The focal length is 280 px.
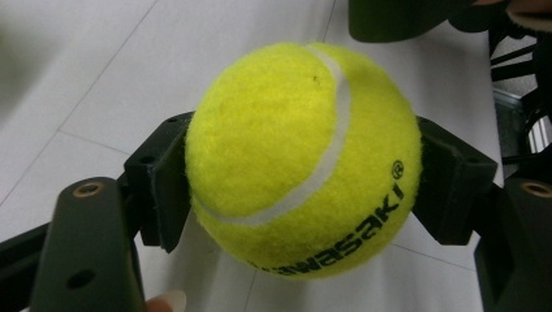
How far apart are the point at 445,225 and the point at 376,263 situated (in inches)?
2.06

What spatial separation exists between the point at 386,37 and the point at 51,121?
0.421 ft

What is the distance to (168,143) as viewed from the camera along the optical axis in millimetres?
71

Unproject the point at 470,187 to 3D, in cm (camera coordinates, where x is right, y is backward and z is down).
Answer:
(4.3, -6.2, 0.7)

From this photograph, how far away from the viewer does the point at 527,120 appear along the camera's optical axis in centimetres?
102.7

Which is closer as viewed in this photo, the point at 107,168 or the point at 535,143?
the point at 107,168

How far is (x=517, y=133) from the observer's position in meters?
1.041

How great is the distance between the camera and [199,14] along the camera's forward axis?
0.156 metres

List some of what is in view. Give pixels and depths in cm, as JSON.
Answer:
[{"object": "ball", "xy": [302, 161], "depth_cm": 4.9}]

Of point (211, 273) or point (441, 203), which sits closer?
point (441, 203)

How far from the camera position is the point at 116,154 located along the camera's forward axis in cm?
11.3

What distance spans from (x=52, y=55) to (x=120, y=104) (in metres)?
0.041

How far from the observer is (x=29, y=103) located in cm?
11.6

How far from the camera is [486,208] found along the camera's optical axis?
0.197 ft

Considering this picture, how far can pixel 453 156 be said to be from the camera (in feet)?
0.210

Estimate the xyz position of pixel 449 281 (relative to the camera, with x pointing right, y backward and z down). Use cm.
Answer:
(7.2, -11.5, 5.2)

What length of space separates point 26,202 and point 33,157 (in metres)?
0.018

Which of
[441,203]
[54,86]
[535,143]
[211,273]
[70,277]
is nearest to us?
[70,277]
